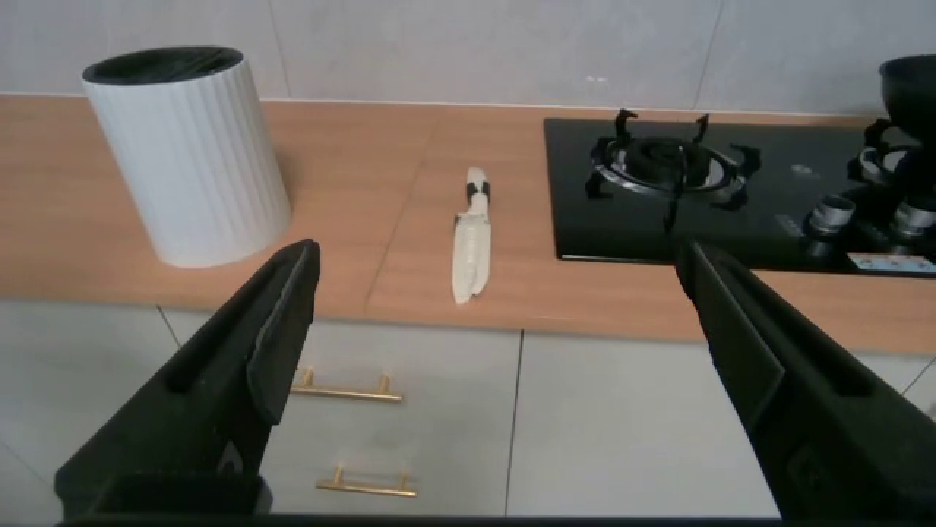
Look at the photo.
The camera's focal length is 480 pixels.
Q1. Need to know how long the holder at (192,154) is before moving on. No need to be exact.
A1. 0.23 meters

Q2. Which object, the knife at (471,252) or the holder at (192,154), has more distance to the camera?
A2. the knife

